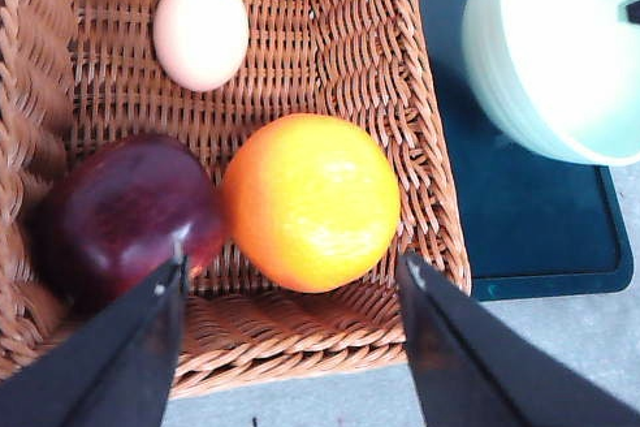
Is a rightward move in the image the correct choice for getting from the bright orange round fruit at <310, 188> to the egg at <199, 29>?
no
Cropping away the half of the image without the part of the basket at <69, 78>, which half would be kept, left or right?
left
If this photo were rotated 90 degrees clockwise, would the egg at <199, 29> end up below or above the bright orange round fruit at <310, 188>?
above
If this photo were flipped vertically, which side would the basket at <69, 78> be on, right or left?
left
